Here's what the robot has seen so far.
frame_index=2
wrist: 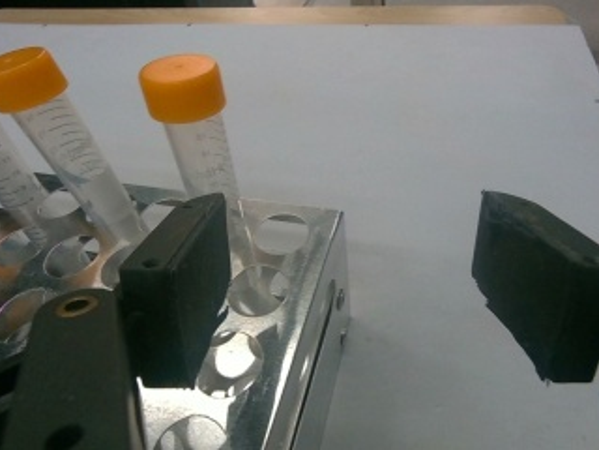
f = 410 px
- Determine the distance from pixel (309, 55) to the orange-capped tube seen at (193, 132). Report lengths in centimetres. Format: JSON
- {"result_cm": 30.2}
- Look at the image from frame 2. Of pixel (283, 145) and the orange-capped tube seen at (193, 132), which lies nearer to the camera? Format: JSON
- {"result": "orange-capped tube seen at (193, 132)"}
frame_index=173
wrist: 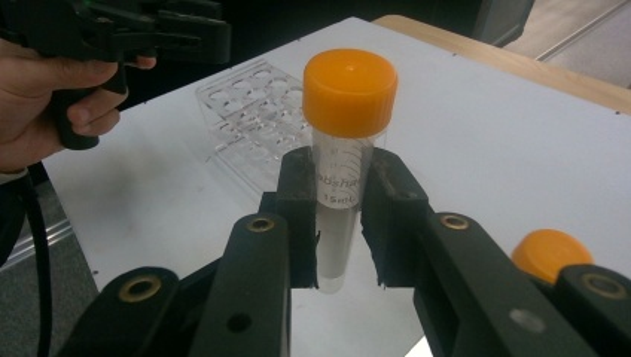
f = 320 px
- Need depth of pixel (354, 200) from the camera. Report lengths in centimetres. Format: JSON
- {"result_cm": 8.7}
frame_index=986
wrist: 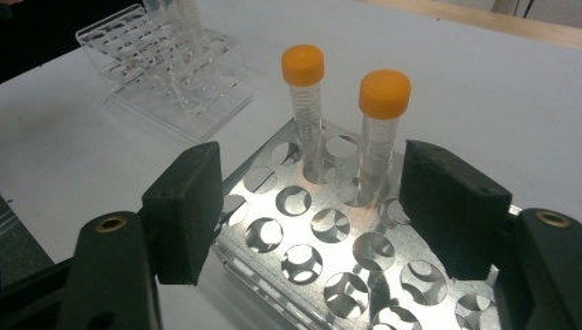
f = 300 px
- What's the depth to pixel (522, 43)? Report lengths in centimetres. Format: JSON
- {"result_cm": 35.9}
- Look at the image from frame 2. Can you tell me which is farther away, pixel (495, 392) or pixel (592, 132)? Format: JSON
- {"result": "pixel (592, 132)"}
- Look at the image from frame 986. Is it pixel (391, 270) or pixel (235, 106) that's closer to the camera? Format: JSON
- {"result": "pixel (391, 270)"}
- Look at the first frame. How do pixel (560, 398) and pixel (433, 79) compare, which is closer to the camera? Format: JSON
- {"result": "pixel (560, 398)"}
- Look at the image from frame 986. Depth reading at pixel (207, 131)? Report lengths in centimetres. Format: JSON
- {"result_cm": 29.3}
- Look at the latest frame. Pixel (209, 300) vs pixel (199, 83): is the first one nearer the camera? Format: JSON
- {"result": true}
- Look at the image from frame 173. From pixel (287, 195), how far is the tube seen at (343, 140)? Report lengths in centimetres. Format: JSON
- {"result_cm": 1.9}
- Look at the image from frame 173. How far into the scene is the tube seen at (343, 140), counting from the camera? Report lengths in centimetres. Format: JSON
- {"result_cm": 6.9}
